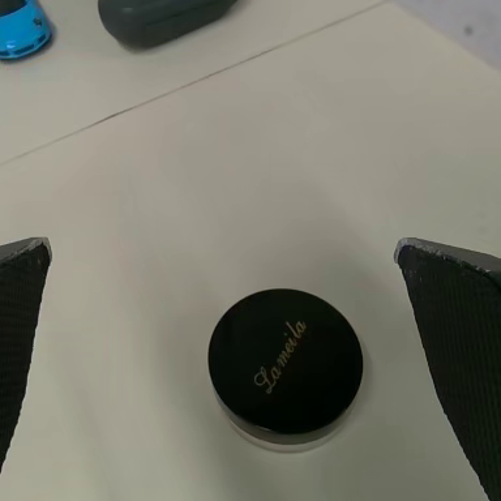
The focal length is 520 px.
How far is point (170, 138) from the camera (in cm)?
27.7
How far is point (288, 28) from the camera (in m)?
0.324
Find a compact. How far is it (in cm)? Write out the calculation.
Position in the image: (286, 354)
Edges: (285, 290), (285, 449)
Apparent size = 449 − 290 = 159 px
Real size ≈ 5.1 cm
Distance = focal length × real size / apparent size = 520 × 5.1 / 159 = 16.7 cm
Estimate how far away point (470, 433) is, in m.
0.078
